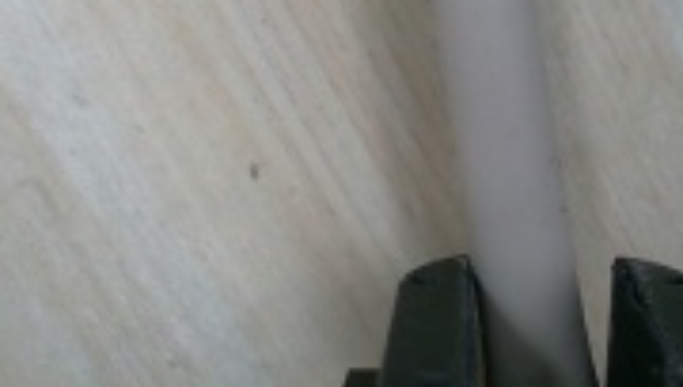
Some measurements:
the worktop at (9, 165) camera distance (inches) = 4.7
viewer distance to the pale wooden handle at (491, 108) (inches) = 3.5
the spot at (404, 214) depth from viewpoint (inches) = 4.6
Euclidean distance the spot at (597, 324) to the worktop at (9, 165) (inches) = 3.2
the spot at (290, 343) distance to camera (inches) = 4.7
